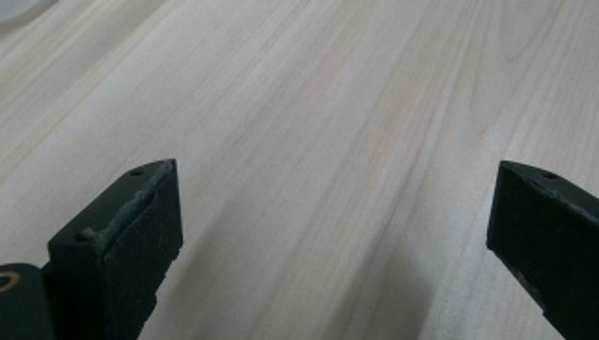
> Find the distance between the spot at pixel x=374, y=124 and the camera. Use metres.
~0.140 m
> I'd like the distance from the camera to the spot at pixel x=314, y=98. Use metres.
~0.142 m
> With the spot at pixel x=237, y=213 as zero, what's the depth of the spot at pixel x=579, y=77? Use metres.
~0.037 m
